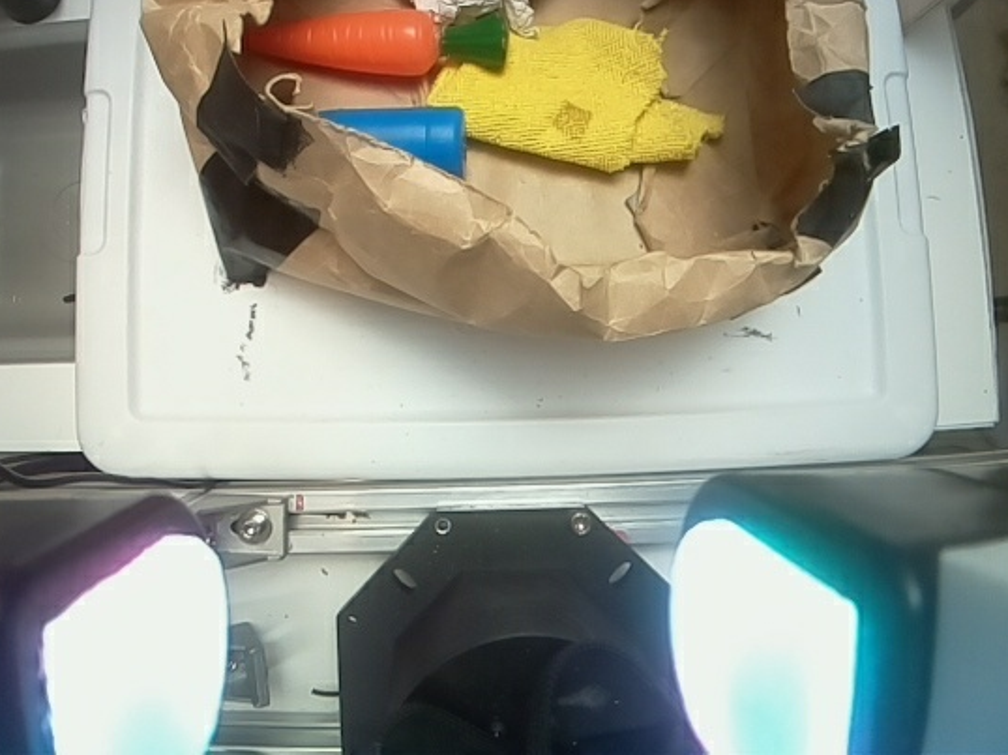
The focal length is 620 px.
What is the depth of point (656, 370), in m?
0.280
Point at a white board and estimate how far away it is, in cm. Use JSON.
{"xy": [497, 370], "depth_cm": 28.1}
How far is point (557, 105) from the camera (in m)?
0.285
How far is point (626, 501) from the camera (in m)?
0.279
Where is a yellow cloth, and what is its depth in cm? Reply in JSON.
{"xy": [583, 98], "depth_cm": 28.4}
